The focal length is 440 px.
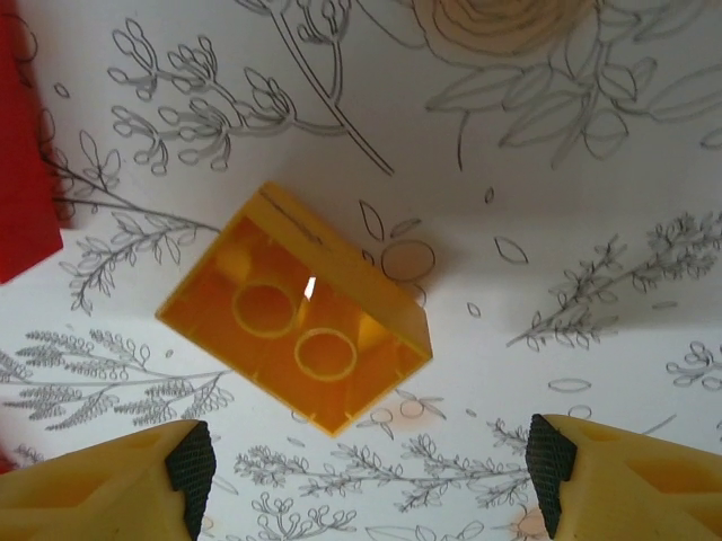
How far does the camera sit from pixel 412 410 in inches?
4.97

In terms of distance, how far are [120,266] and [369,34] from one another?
0.080m

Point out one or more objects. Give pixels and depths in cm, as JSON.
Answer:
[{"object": "table", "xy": [609, 180], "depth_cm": 9.6}, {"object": "orange brick", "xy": [296, 355], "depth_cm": 9.1}]

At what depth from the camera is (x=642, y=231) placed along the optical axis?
0.100 meters

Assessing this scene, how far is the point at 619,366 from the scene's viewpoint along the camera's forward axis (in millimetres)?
117

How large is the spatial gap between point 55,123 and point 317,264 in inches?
2.63

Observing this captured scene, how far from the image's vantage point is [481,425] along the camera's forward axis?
5.02 inches

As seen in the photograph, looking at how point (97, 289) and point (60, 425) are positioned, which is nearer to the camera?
point (97, 289)

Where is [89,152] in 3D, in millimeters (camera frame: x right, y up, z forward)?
(-61, 26, 97)

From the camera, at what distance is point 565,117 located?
0.090 m

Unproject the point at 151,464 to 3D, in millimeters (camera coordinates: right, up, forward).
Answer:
(-34, -31, 70)

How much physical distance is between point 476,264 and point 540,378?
0.040 m

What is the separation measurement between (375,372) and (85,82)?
0.087 metres

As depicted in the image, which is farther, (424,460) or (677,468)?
(424,460)

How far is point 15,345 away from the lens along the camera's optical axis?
0.121m

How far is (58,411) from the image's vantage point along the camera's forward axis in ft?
0.433

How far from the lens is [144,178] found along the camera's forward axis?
0.099m
